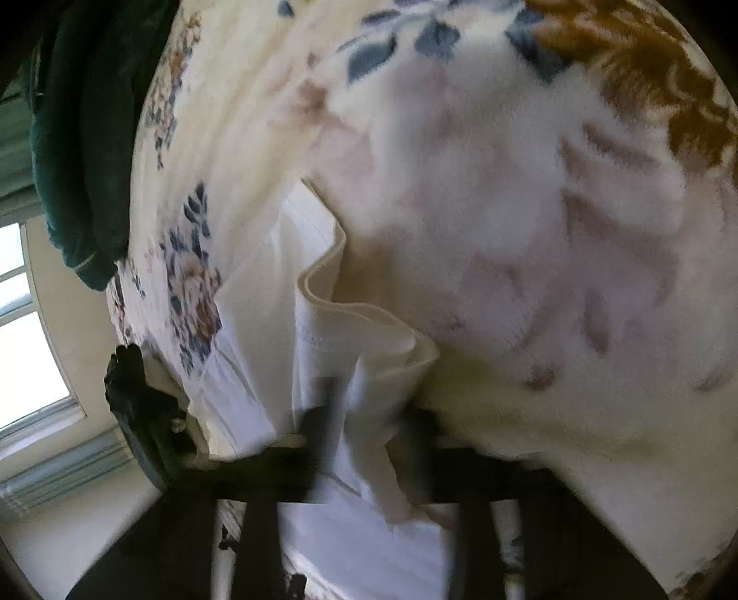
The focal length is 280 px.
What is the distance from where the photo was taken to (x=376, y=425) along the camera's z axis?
0.10 m

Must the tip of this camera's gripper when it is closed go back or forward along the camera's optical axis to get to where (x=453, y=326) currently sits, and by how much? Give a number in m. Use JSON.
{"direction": "back", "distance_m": 0.032}

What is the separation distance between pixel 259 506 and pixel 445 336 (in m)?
0.08

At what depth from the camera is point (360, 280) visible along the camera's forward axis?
0.379 ft

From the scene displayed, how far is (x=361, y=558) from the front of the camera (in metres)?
0.19

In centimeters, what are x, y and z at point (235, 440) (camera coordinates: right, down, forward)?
(-15.2, 14.9, 28.5)

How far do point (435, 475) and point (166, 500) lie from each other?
0.241 ft

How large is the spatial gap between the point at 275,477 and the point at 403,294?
0.07 meters

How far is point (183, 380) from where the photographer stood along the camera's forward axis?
356mm

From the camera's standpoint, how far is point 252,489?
0.199 feet

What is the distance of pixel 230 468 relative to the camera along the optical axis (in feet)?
0.22

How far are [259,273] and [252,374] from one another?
0.06 meters

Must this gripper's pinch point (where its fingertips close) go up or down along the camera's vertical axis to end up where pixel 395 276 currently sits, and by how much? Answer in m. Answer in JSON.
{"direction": "up", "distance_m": 0.049}

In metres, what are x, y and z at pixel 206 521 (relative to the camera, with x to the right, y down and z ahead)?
(-0.040, 0.052, 0.049)

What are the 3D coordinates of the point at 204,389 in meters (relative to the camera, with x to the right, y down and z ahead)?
(-0.195, 0.095, 0.298)

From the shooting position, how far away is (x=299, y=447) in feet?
0.26

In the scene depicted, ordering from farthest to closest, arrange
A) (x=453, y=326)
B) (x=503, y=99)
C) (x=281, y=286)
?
(x=281, y=286)
(x=453, y=326)
(x=503, y=99)

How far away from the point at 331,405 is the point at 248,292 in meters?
0.09

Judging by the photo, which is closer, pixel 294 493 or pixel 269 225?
pixel 294 493

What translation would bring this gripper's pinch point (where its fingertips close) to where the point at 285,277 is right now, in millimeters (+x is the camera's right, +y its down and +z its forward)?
(-43, -53, 13)

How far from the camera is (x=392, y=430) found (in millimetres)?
109

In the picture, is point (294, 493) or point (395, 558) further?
point (395, 558)

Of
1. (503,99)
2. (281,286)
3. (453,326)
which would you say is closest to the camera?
(503,99)

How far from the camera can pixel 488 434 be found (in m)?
0.10

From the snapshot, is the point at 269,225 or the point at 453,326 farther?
the point at 269,225

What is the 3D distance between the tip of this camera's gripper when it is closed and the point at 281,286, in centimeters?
6.9
